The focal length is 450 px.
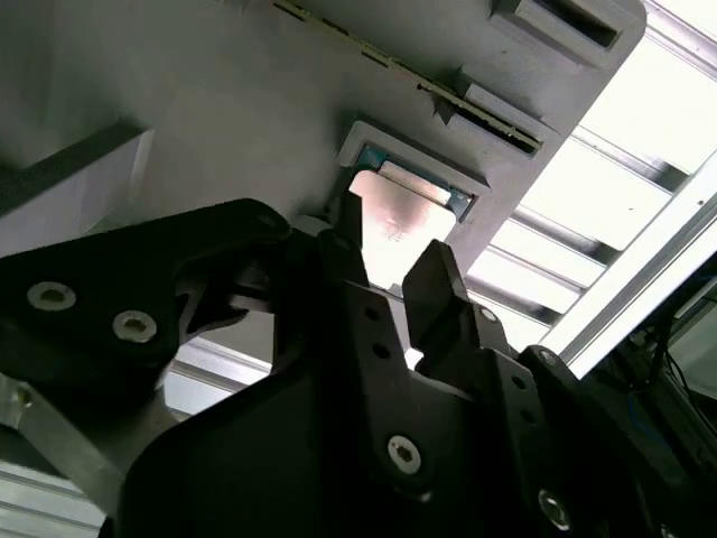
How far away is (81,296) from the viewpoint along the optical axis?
71 millimetres

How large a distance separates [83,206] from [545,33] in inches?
6.00

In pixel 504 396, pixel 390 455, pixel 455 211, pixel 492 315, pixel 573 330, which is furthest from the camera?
pixel 573 330

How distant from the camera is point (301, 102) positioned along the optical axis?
0.162 m

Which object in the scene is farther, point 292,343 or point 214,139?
point 214,139

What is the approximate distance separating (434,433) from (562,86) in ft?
0.449

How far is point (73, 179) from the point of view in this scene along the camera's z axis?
130 millimetres

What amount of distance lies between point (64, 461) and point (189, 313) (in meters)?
0.041

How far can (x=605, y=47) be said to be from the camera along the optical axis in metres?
0.128

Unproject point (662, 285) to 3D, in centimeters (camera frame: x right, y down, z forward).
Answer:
(14.2, 0.9, 20.5)

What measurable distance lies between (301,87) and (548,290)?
14.4cm

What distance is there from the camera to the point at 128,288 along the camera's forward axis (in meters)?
0.077

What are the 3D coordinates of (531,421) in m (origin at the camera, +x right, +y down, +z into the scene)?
(0.034, 0.030, 0.085)

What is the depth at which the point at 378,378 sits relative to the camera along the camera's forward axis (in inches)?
3.02

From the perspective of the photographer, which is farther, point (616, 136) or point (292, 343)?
point (616, 136)

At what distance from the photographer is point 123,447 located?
0.063 metres

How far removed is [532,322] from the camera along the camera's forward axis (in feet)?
0.720

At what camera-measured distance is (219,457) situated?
2.37 inches

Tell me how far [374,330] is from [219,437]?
0.037m

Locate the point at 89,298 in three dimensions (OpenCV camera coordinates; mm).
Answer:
(-44, 5, 71)

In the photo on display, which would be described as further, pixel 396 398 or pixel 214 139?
pixel 214 139

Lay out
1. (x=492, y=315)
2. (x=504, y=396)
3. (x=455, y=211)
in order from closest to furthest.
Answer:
(x=504, y=396)
(x=492, y=315)
(x=455, y=211)

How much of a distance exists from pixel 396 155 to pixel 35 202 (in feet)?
0.362
